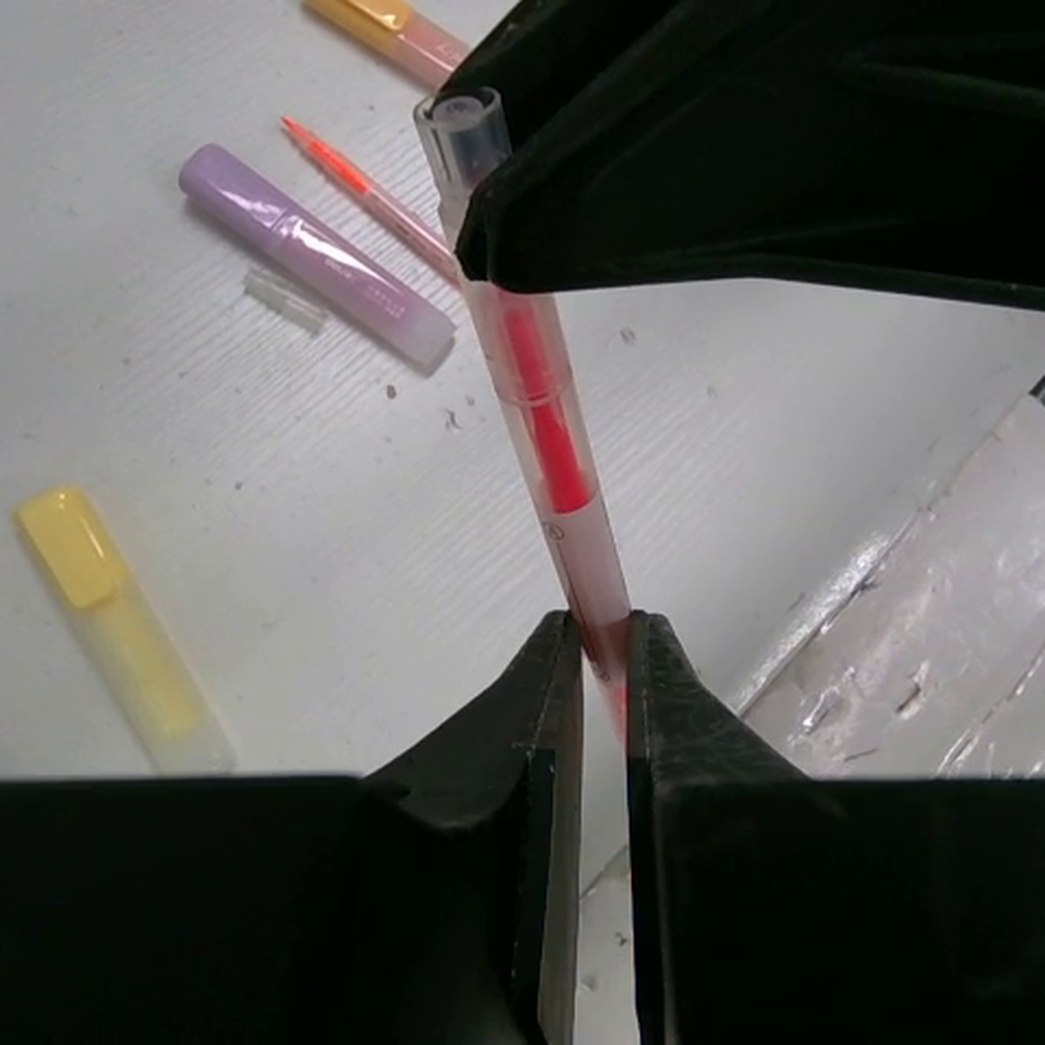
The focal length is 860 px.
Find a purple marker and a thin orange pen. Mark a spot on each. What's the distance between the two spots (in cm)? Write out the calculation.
Purple marker: pixel (220, 183), depth ≈ 32.8 cm
Thin orange pen: pixel (410, 227), depth ≈ 36.1 cm
Offset across the image ≈ 6.5 cm
Depth offset = 36.1 − 32.8 = 3.3 cm
Straight-line distance = √(offset across the image² + depth offset²) = √(6.5² + 3.3²) = 7.3 cm
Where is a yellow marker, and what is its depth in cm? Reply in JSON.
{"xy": [120, 630], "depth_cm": 30.4}
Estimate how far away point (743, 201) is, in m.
0.086
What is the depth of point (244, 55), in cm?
35.1
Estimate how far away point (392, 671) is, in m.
0.341
